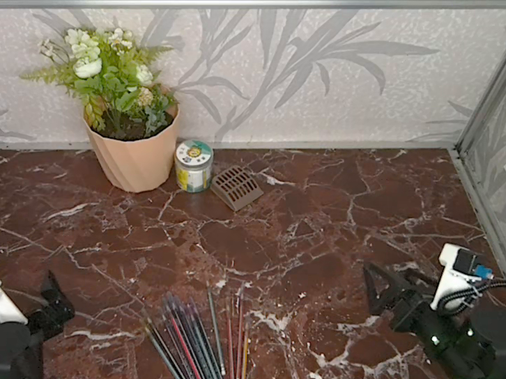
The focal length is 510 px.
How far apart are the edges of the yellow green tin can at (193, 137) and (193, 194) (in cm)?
12.4
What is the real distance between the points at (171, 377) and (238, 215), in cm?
37.4
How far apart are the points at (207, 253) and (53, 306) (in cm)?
37.4
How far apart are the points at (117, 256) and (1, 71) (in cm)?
47.1
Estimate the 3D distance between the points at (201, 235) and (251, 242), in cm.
10.6
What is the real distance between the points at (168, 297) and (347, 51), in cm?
62.8
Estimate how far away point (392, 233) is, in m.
1.08
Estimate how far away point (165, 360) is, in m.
0.90
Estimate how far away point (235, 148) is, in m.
1.23
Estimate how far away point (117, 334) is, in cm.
92.9
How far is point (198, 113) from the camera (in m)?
1.20
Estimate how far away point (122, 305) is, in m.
0.97
